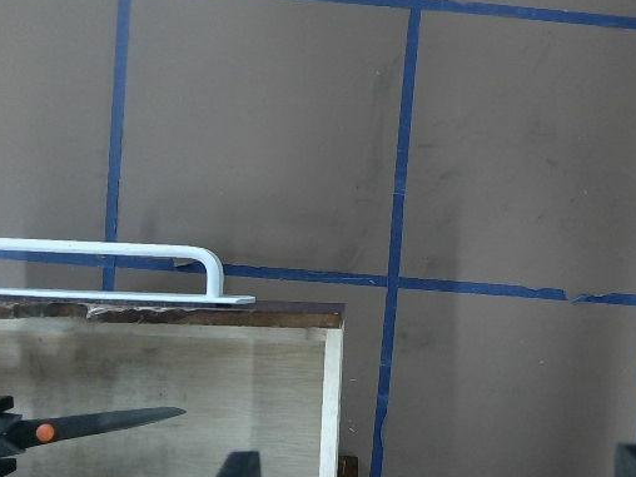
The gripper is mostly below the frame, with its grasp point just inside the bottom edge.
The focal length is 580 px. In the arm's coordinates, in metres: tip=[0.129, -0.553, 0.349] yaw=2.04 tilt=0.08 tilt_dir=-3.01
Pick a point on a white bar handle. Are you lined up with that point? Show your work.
White bar handle: at (33, 246)
Going straight down, the gripper lands at: (395, 306)
Error right in the picture ≈ -0.216 m
Error up in the picture ≈ 0.060 m
Picture right, in the arm's axes = (cos(yaw), sin(yaw)) = (cos(2.04), sin(2.04)) = (-0.452, 0.892)
Picture up, in the arm's axes = (-sin(yaw), cos(yaw)) = (-0.892, -0.452)
Move = error right × picture right + error up × picture up = -0.216 × (-0.452, 0.892) + 0.060 × (-0.892, -0.452) = (0.044, -0.220) m
New position = tip + move = (0.129, -0.553) + (0.044, -0.220) = (0.173, -0.773) m
Length of the move = √(0.044² + (-0.220)²) = 0.224 m
Lined up (within 0.02 m)? 0.224 ≥ 0.02, so no
